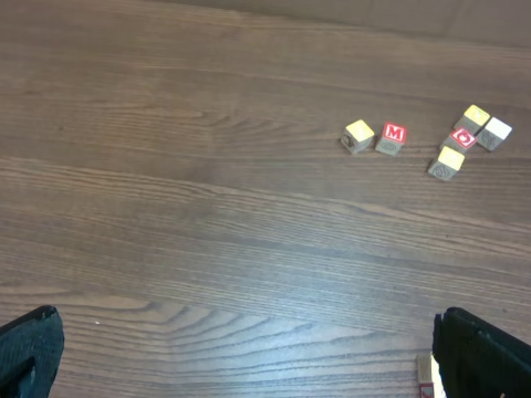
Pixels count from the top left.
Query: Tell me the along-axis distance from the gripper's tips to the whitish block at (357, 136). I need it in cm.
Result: 40.9 centimeters
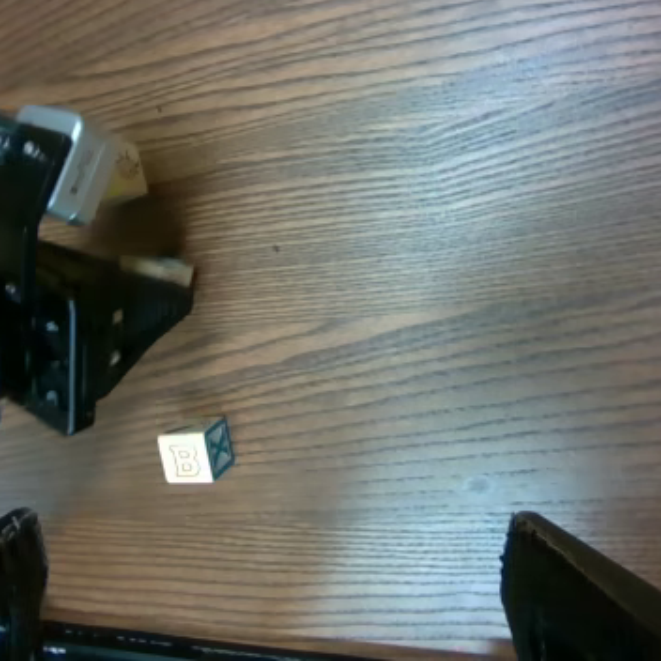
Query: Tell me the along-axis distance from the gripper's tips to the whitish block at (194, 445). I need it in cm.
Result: 20.8 centimeters
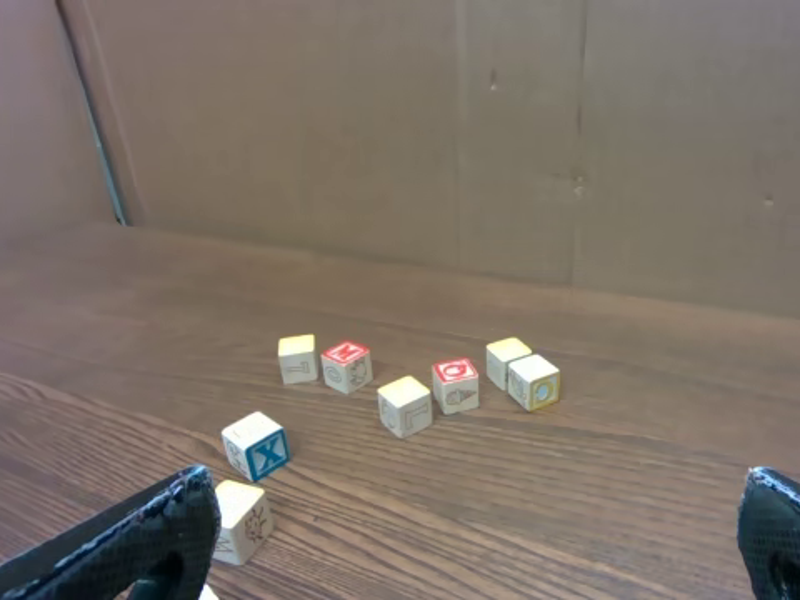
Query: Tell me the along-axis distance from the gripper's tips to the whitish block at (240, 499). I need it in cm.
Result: 16.1 centimeters
